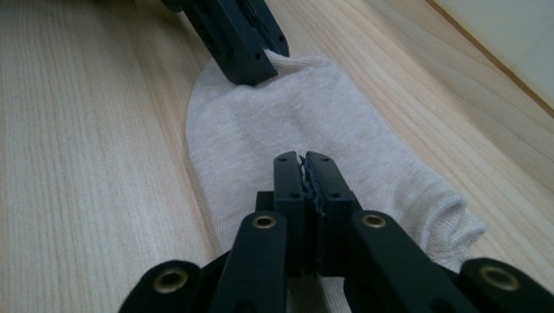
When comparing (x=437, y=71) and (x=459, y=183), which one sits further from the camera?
(x=437, y=71)

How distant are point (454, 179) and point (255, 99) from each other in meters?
0.091

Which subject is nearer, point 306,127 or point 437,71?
point 306,127

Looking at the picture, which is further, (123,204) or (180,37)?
(180,37)

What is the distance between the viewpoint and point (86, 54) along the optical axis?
0.486 feet

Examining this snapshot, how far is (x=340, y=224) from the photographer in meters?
0.070

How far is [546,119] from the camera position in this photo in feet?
0.462

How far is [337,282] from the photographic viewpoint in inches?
3.37

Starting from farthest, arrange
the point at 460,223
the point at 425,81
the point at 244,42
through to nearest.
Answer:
the point at 425,81 > the point at 244,42 > the point at 460,223

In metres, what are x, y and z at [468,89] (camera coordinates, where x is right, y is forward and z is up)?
(0.101, 0.149, 0.035)

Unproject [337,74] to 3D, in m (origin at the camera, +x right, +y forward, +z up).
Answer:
(0.028, 0.128, 0.037)

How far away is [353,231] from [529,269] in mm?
91

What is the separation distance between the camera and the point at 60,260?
99mm

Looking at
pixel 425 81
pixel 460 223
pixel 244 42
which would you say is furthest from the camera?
pixel 425 81

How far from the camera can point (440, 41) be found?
0.547 ft

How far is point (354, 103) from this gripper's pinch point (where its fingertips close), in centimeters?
3.7

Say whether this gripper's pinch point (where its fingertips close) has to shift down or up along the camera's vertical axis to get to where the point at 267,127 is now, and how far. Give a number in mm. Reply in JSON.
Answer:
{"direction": "up", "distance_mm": 17}

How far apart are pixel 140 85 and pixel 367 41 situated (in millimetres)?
126

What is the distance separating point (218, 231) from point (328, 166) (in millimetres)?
42

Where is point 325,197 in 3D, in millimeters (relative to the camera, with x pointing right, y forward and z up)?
(12, 70, -10)

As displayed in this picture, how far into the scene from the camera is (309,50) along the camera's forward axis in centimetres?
15.7

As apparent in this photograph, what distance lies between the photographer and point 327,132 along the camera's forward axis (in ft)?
0.342

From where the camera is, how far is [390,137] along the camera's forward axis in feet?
0.356

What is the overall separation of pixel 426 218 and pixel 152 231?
9.5 centimetres

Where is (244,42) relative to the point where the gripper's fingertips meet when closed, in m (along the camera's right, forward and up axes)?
(-0.022, 0.003, 0.053)

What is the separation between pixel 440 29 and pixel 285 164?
0.500ft

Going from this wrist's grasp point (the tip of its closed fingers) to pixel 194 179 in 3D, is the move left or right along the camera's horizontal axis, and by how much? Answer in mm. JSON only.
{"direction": "left", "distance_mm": 40}
